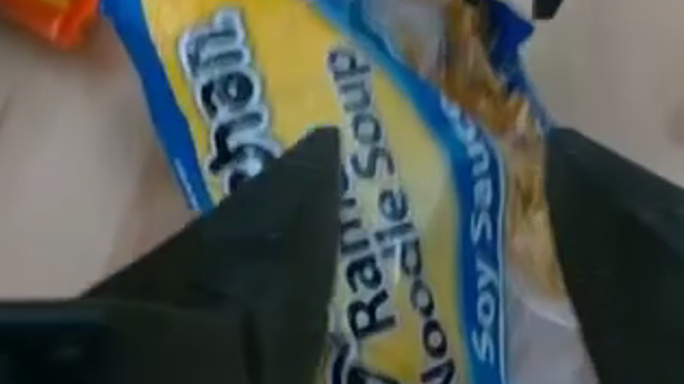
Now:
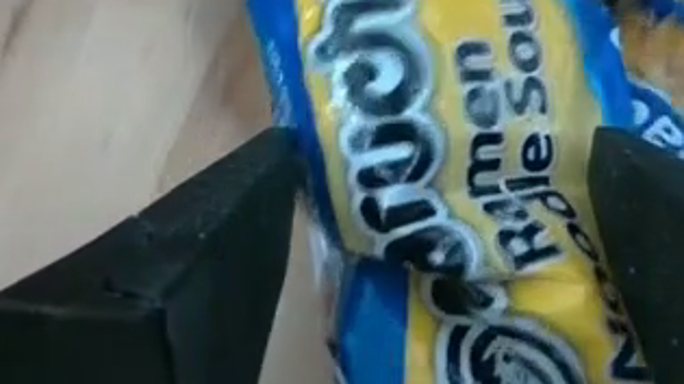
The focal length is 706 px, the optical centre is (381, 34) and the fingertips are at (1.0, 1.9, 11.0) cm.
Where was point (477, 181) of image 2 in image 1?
[347, 239]
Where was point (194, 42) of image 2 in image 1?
[134, 142]
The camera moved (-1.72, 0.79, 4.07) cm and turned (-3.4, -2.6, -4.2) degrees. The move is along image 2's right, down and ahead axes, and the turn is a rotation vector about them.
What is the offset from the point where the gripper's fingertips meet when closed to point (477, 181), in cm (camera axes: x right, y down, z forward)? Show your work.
Same point in image 1: (347, 239)
Lens distortion: small
Corrected for the turn = (347, 239) rotated by (3.4, 2.6, 4.2) degrees = (366, 192)
Disparity in x = 366 − 477 = -111 px
Pixels from centre = 366 − 381 = -15 px
Depth = (focal length × move right − pixels from centre × move ahead) / disparity = (706 × (-1.72) − (-15) × 4.07) / (-111) = (-1214.32 − (-61.05)) / (-111) = -1153.27 / (-111) = 10.4 cm
Right of the camera = (x − centre x) × depth / focal length = (477 − 381) × 10.4 / 706 = 1.4 cm
Down from the camera = (y − centre y) × depth / focal length = (181 − 34) × 10.4 / 706 = 2.2 cm
From the fingertips = (right, down, depth) − fingertips = (1.4, 2.2, 10.4) − (1.0, 1.9, 11.0) = (0.4, 0.3, -0.6) cm
Would the fingertips close on that exact spot? yes
